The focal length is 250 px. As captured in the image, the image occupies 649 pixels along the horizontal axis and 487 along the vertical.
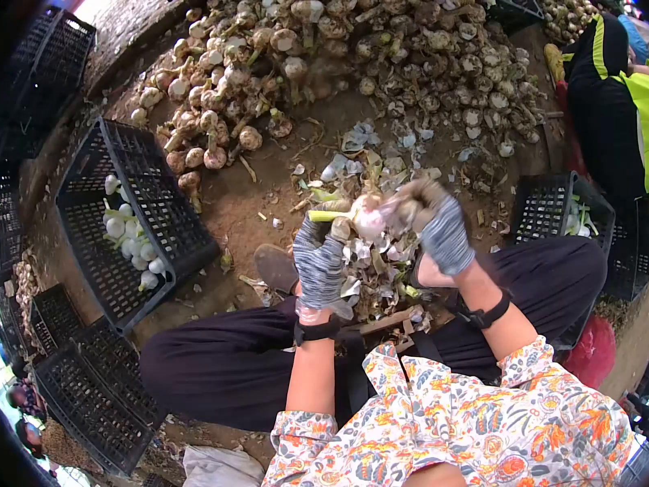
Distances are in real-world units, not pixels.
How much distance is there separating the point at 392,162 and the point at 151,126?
731 millimetres

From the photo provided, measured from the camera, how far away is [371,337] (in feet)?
2.185

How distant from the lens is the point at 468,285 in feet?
0.912

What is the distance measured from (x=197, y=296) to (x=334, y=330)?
507 mm

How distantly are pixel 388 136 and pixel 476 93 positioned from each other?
0.256m

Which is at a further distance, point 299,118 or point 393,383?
point 299,118

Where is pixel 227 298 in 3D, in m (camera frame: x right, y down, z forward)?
(-0.267, 0.149, 0.634)

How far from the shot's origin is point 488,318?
278 mm

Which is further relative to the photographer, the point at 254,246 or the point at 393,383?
the point at 254,246

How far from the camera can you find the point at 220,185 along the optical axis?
590mm

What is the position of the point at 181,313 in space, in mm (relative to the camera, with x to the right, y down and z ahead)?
(-435, 207, 645)

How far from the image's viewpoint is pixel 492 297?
10.78 inches

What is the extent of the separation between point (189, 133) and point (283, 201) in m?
0.311

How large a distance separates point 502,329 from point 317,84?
23.76 inches

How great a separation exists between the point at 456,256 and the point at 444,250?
1.9 cm

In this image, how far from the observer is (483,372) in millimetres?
337

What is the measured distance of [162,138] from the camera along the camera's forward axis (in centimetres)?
56.7

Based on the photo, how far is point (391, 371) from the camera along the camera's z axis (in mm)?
291

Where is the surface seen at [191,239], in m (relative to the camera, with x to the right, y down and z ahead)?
(-0.318, -0.010, 0.536)

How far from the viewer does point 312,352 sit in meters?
0.304
